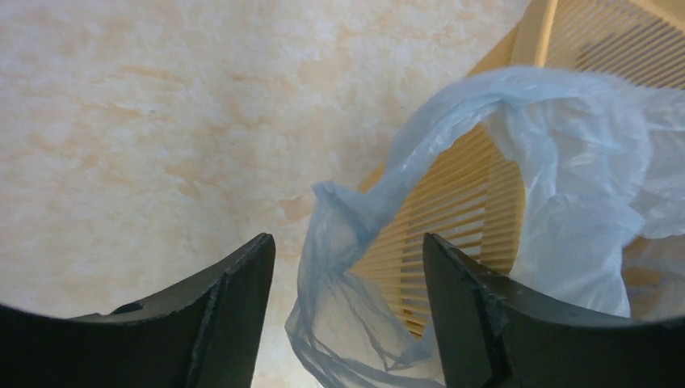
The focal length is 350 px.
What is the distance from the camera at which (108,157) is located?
0.350m

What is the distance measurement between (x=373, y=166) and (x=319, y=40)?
7.17 inches

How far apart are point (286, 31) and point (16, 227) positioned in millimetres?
350

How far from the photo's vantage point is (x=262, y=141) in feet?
1.318

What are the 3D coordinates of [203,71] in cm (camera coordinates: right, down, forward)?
(-16.7, -14.1, 39.9)

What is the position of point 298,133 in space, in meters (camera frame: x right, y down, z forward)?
(-0.059, -0.072, 0.417)

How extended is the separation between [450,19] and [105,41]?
46.1 cm

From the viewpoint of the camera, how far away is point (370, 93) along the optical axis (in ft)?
1.510

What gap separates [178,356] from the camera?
0.214 feet

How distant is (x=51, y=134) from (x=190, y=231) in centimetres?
16.3

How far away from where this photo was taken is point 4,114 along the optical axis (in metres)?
0.332

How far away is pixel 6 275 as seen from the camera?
0.305 metres

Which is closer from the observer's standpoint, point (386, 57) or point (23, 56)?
point (23, 56)

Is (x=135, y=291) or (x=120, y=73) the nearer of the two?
(x=135, y=291)

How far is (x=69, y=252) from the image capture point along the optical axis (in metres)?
0.322

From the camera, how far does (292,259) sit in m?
0.383

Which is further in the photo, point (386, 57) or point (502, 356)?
point (386, 57)
